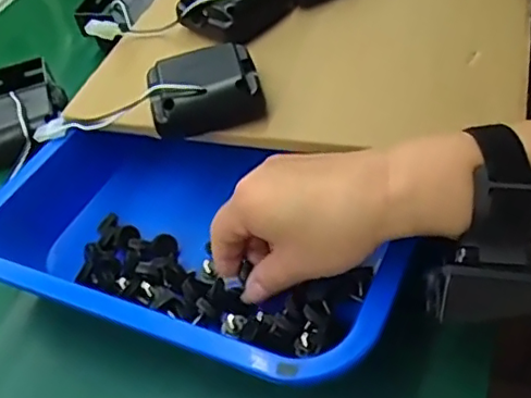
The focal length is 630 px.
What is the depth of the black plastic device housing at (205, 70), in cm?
41.1
